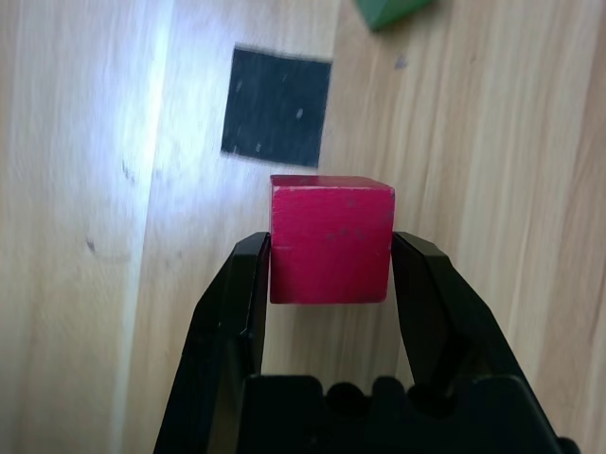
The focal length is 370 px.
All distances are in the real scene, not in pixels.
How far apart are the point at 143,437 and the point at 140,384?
0.086ft

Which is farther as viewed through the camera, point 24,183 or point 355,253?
point 24,183

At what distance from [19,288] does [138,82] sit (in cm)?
11.1

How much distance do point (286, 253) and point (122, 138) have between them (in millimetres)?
106

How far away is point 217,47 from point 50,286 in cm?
13.7

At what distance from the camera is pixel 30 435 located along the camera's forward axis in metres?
0.18

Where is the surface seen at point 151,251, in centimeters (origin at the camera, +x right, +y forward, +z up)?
(-6.9, 17.6, -1.2)

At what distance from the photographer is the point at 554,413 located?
0.18 metres

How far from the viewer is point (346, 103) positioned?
0.582 ft

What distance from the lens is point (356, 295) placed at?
0.418ft

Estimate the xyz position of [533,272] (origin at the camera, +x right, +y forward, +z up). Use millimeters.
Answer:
(117, 182, -23)

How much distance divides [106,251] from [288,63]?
4.87 inches

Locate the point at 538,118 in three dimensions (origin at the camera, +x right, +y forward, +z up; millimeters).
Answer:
(117, 179, 53)

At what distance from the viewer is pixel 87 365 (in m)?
0.17

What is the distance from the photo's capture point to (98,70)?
0.17 m

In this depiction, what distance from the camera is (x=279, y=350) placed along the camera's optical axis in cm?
18.5

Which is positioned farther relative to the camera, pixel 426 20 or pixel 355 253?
pixel 426 20

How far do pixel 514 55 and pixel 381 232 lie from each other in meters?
0.13

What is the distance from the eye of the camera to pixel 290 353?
0.19 meters

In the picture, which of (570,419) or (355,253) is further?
(570,419)

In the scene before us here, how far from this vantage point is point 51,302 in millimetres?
173
